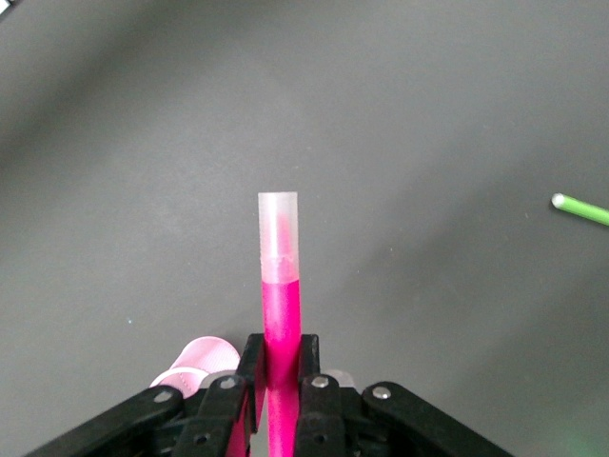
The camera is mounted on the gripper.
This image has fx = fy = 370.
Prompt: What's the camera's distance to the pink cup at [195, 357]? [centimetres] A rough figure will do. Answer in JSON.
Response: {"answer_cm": 42}

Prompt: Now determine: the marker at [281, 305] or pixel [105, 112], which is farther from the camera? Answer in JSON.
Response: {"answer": "pixel [105, 112]"}

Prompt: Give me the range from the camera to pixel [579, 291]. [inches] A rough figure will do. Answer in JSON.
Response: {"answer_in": 19}

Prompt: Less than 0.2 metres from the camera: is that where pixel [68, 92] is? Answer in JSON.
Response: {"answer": false}

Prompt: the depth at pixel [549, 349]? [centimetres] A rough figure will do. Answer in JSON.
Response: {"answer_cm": 48}

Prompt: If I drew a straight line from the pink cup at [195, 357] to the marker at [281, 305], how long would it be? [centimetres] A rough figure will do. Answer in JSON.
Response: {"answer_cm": 33}

